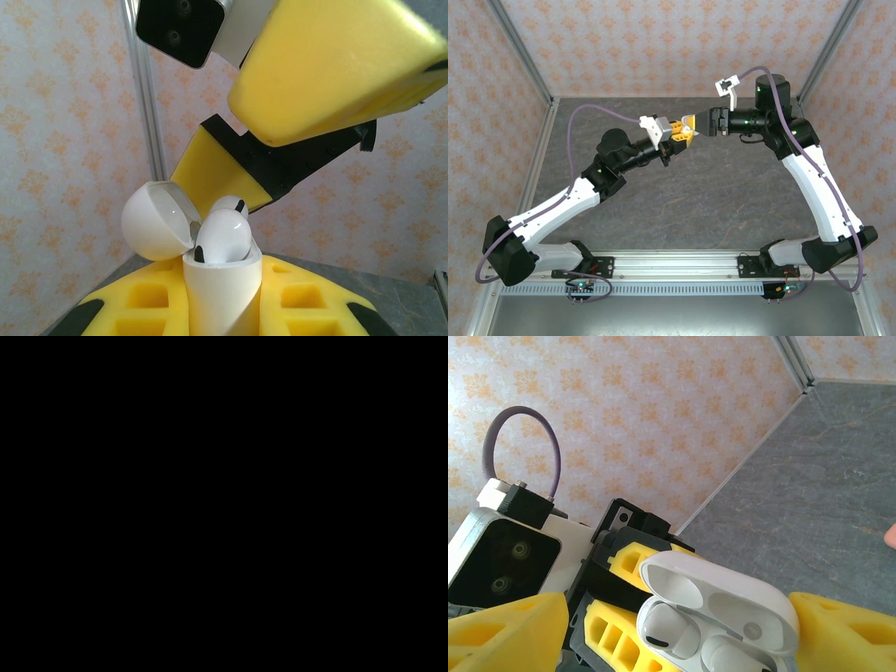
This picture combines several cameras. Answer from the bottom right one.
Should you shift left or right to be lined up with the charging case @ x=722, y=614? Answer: right
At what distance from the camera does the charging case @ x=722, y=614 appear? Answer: 0.090 m
